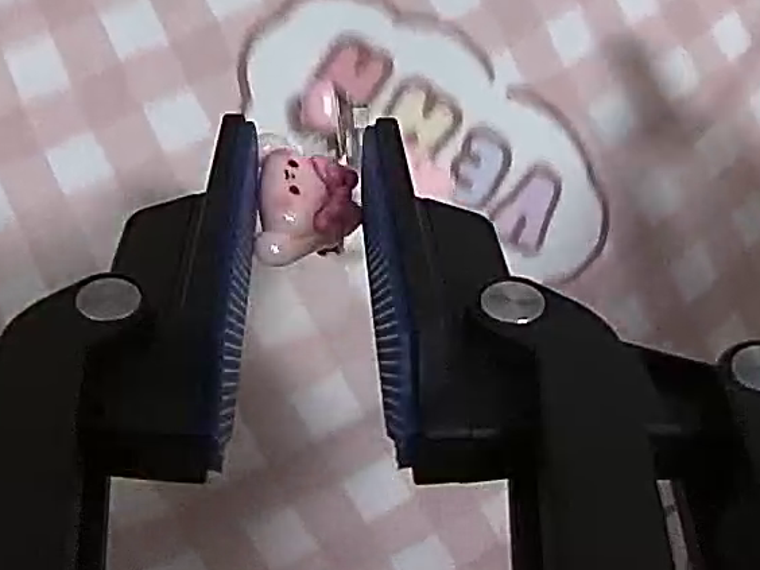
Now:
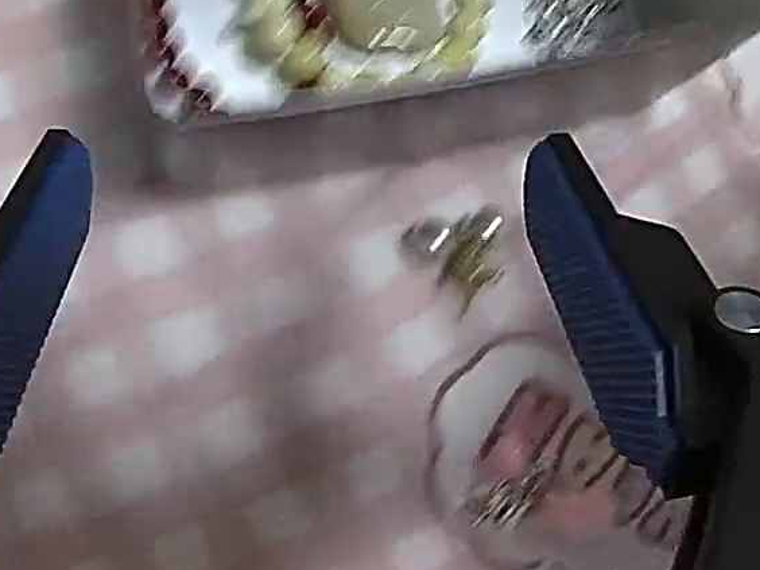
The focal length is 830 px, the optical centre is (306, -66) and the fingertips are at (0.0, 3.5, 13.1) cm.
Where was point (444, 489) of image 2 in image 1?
[256, 137]
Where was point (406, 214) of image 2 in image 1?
out of view
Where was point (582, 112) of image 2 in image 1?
out of view
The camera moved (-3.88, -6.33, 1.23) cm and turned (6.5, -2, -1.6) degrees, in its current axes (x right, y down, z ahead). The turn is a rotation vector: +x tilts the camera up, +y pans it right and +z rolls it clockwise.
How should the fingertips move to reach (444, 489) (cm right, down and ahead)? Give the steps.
Match in image 1: (256, 137)
Lens distortion: too large to triangulate
Estimated depth ~ 16.0 cm
Right of the camera ~ 3.2 cm
Down from the camera ~ 13.0 cm
From the fingertips = (right, down, depth) - fingertips = (3.2, 13.0, 16.0) - (0.0, 3.5, 13.1) = (3.2, 9.5, 2.9) cm
If I closed now, would that point be between the fingertips? no
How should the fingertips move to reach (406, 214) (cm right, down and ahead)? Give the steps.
Match in image 1: out of view, so can't triangulate
Estimated depth ~ 19.3 cm
Right of the camera ~ 2.4 cm
Down from the camera ~ 6.8 cm
From the fingertips = (right, down, depth) - fingertips = (2.4, 6.8, 19.3) - (0.0, 3.5, 13.1) = (2.4, 3.3, 6.2) cm
If I closed now, would that point be between the fingertips? no
